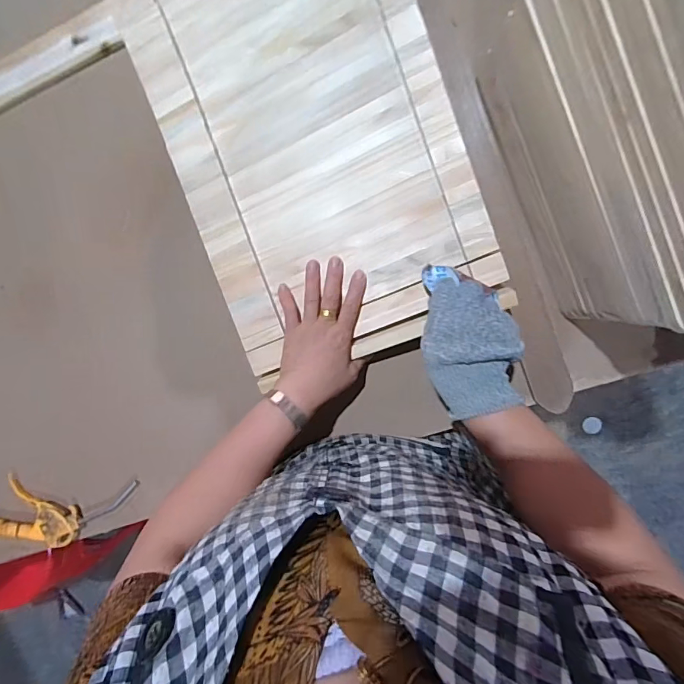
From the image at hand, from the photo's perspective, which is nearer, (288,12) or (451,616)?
(451,616)

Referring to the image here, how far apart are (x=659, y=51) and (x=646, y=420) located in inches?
51.93

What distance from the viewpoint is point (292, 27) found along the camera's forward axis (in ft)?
1.565

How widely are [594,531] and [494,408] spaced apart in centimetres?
12.0

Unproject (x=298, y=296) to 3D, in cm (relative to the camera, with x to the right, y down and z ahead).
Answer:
(-5.3, -5.2, 50.0)

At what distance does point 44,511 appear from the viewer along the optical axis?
0.542 meters

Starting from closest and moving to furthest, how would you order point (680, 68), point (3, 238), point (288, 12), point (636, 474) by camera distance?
point (680, 68) < point (288, 12) < point (3, 238) < point (636, 474)

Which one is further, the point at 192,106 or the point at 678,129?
the point at 192,106

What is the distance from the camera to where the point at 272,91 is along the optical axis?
1.599 ft

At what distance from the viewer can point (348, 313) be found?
1.590 feet

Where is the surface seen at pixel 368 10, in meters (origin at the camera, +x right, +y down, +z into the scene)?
(0.023, -0.339, 0.460)

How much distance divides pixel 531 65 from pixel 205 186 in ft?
1.124

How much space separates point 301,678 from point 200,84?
21.86 inches

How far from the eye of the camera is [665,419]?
1335mm

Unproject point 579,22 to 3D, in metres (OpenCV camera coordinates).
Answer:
(0.168, -0.229, 0.338)

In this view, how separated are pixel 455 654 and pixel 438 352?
0.901ft

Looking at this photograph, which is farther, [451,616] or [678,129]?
[678,129]

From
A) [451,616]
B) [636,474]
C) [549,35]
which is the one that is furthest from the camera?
[636,474]

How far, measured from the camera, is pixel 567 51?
0.359m

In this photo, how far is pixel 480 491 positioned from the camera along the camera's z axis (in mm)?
426

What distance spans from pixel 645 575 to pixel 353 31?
54.9 cm

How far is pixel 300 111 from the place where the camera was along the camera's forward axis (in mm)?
489

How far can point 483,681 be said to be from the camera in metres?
0.172
